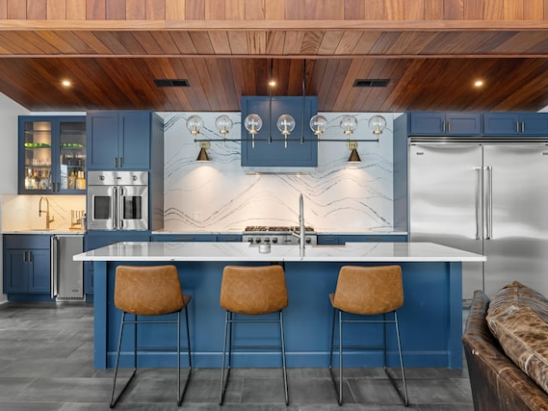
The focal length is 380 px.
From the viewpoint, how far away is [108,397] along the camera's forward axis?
2420mm

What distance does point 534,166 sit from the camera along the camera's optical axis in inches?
188

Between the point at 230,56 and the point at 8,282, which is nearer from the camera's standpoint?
the point at 230,56

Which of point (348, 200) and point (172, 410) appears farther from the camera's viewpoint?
point (348, 200)

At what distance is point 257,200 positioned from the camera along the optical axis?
5.47m

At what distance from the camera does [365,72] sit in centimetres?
417

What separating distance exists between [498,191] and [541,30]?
114 inches

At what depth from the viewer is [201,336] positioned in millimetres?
2878

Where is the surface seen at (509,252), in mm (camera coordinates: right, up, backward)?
(2918, -584, -4772)

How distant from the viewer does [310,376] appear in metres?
2.73

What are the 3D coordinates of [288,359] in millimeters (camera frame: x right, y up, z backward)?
(108, -1167, -2881)

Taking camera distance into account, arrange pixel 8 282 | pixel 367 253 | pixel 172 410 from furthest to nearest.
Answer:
pixel 8 282
pixel 367 253
pixel 172 410

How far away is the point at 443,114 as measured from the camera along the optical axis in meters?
4.77

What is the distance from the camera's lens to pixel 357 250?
2.91 meters

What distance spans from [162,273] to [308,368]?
1336mm

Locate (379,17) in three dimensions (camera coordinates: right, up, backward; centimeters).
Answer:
(63, 112, -227)

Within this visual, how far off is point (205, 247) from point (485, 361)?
218 centimetres

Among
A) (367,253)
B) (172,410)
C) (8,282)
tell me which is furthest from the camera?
(8,282)

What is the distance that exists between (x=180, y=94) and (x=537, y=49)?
3650 mm

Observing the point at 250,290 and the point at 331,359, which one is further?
the point at 331,359

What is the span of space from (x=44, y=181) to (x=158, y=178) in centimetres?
153

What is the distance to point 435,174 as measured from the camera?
187 inches

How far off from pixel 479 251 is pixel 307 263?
2.90m
